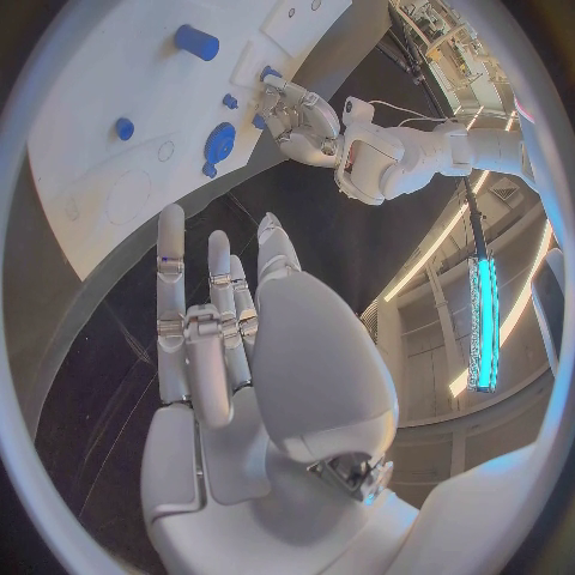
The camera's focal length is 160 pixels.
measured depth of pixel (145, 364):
50.6 centimetres
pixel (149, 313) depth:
55.4 centimetres
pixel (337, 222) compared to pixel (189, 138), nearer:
Pixel (189, 138)
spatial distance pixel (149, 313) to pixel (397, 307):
342.5 centimetres
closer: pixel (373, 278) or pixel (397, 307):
Pixel (373, 278)
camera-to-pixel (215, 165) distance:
25.9 centimetres
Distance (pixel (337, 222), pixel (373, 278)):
47.3 centimetres
